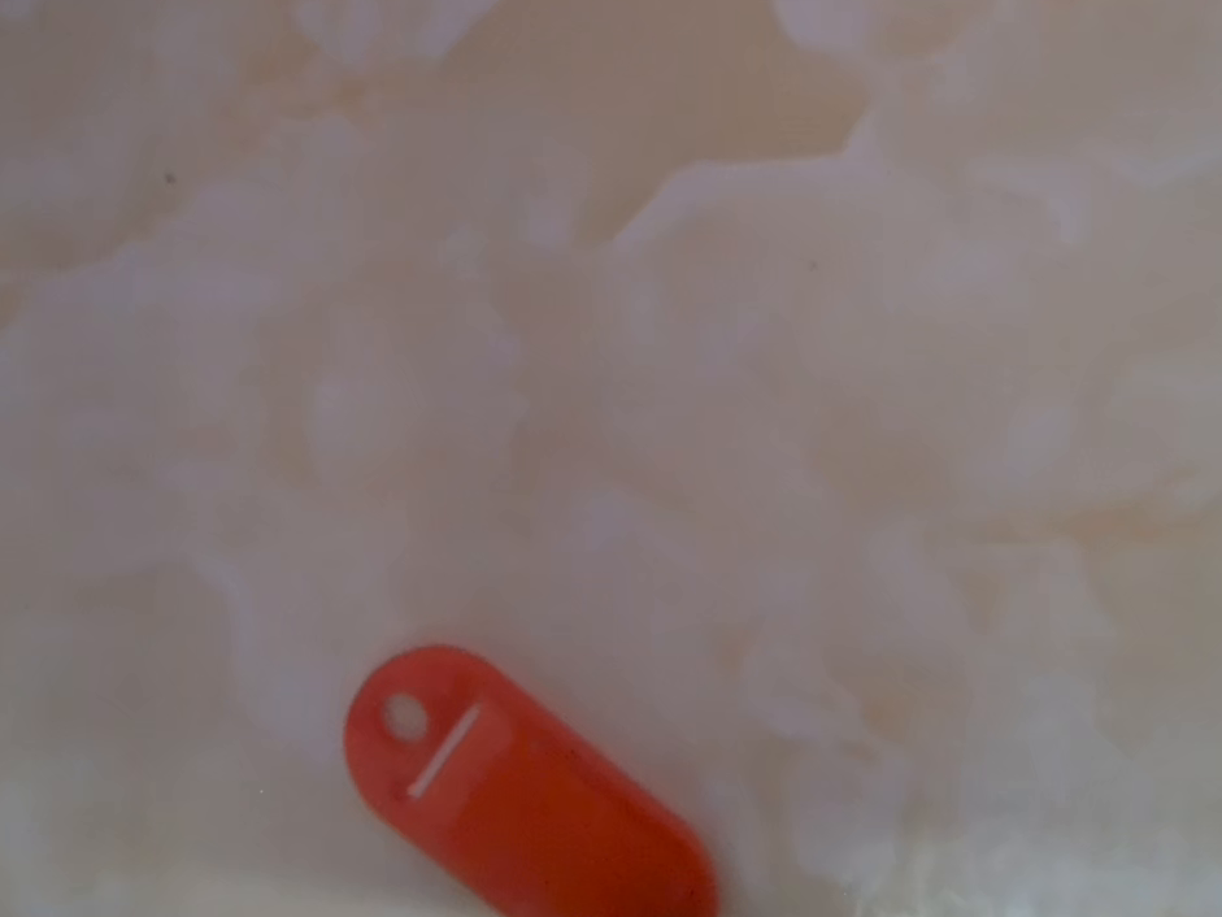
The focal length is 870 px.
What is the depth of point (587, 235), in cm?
9.3
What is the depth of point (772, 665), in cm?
9.8
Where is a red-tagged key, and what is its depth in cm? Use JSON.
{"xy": [475, 774], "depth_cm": 10.0}
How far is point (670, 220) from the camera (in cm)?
9.2
